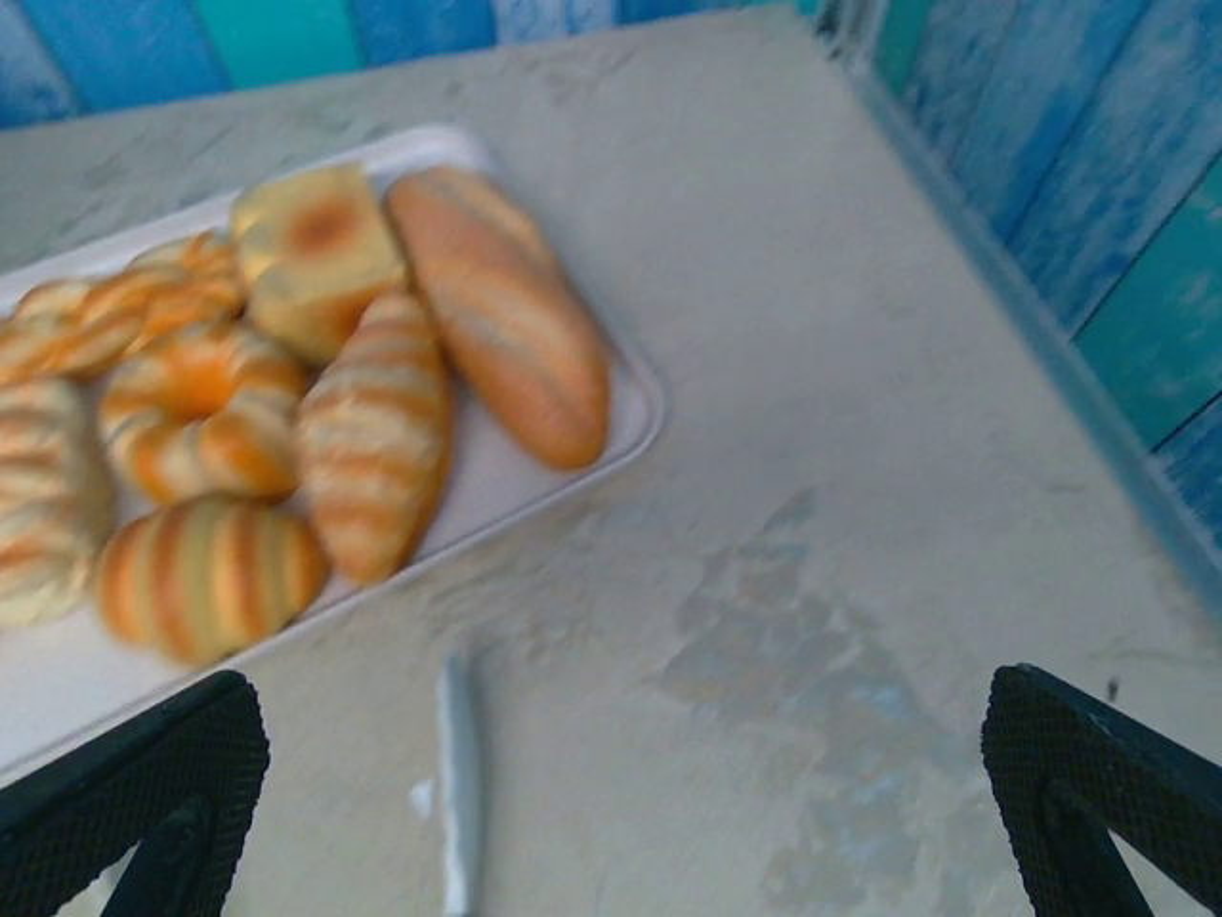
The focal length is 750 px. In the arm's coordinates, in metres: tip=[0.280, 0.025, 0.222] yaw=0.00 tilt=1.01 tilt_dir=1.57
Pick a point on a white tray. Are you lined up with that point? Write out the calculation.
White tray: at (56, 688)
Going straight down, the gripper lands at: (624, 828)
Error right in the picture ≈ -0.235 m
Error up in the picture ≈ 0.050 m
Picture right, in the arm's axes = (cos(yaw), sin(yaw)) = (cos(0.00), sin(0.00)) = (1.000, 0.000)
Picture up, in the arm's axes = (-sin(yaw), cos(yaw)) = (0.000, 1.000)
Move = error right × picture right + error up × picture up = -0.235 × (1.000, 0.000) + 0.050 × (0.000, 1.000) = (-0.235, 0.050) m
Goal = tip + move = (0.280, 0.025) + (-0.235, 0.050) = (0.045, 0.075) m
Distance to move = √((-0.235)² + 0.050²) = 0.240 m
Lined up (within 0.02 m)? 0.240 ≥ 0.02, so no
